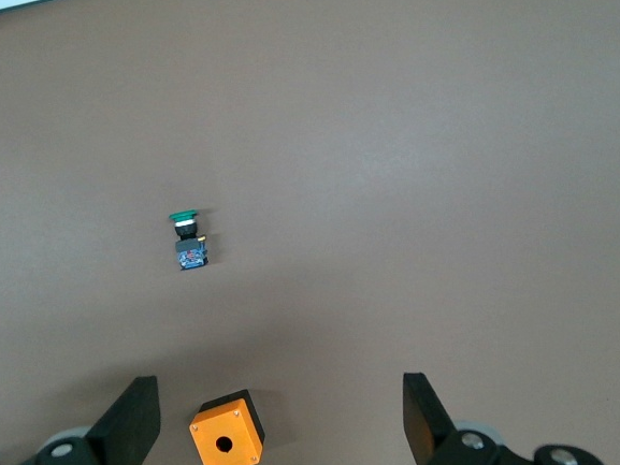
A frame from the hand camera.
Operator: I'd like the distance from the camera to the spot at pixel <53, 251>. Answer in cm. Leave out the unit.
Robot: 59.3
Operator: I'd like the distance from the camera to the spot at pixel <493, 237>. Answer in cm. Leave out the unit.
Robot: 57.8
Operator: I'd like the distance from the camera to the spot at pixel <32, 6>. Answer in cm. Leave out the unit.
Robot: 56.9
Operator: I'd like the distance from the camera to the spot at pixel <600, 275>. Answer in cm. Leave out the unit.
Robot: 57.8
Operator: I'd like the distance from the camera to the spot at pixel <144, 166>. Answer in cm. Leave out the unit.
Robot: 58.2
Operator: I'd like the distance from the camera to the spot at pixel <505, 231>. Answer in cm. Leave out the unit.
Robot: 57.7
